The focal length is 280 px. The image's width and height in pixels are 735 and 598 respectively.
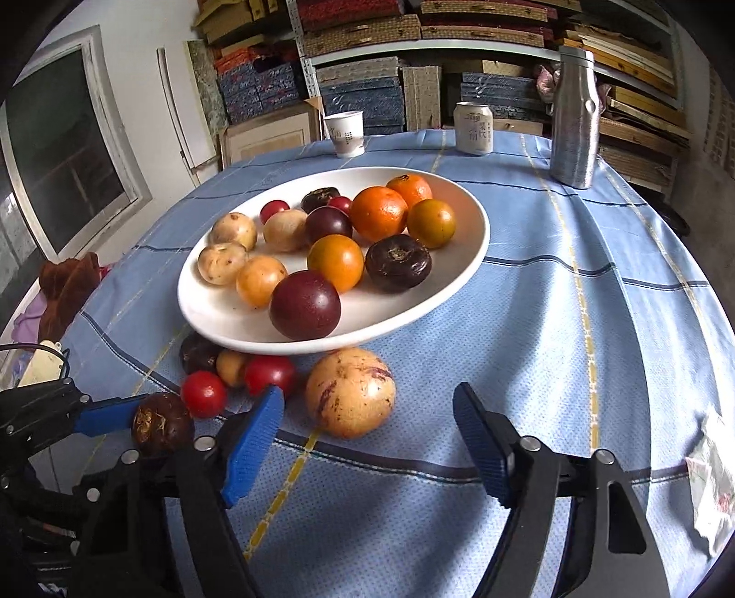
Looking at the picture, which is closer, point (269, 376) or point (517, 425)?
point (517, 425)

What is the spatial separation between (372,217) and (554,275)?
0.145 m

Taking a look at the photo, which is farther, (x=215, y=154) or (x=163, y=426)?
(x=215, y=154)

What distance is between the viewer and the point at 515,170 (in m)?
0.345

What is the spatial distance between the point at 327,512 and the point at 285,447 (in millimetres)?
42

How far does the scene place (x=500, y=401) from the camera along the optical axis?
124mm

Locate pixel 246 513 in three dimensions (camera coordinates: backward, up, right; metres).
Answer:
(-0.101, -0.105, -0.061)

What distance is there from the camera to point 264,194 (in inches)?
11.61

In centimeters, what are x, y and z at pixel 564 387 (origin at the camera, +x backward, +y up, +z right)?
(-12.2, -4.7, 10.8)

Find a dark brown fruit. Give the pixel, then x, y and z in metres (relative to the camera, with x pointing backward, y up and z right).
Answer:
[162,430], at (-0.095, -0.059, -0.096)

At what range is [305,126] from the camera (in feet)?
3.816

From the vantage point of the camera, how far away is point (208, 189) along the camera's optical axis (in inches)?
20.61

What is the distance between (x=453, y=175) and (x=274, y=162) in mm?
408

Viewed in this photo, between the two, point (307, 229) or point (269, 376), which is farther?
point (307, 229)

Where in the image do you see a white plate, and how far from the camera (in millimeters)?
(414, 317), 133 millimeters

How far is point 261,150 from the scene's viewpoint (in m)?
1.272

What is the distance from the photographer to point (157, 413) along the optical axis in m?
0.099

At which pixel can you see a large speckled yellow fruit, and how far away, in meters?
(350,389), 0.118 meters

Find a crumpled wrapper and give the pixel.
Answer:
[713,483]

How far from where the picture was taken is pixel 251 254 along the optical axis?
255 mm

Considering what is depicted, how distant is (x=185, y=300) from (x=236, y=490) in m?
0.157
